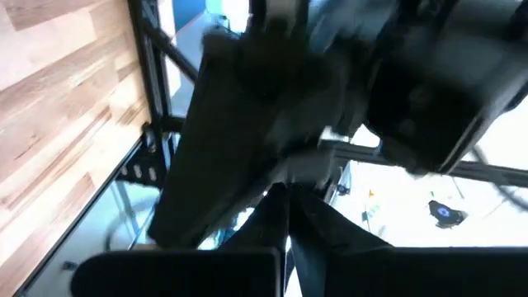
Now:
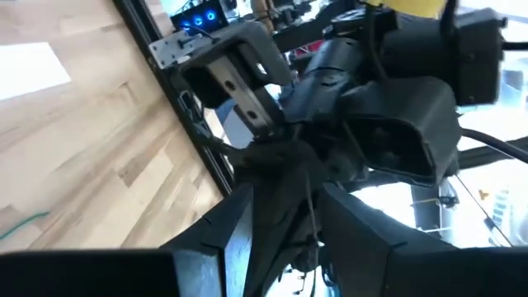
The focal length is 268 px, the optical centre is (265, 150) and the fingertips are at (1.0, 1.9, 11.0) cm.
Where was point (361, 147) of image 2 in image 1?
[372, 98]
